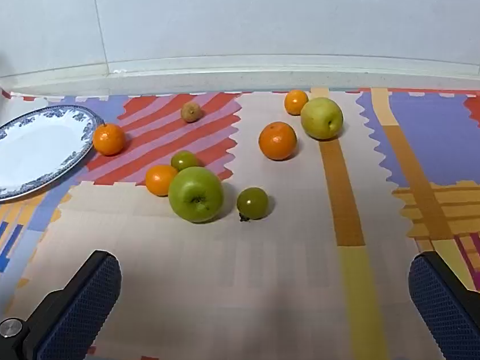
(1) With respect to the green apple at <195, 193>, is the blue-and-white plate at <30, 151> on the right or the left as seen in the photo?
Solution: left
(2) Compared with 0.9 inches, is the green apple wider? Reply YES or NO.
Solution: YES
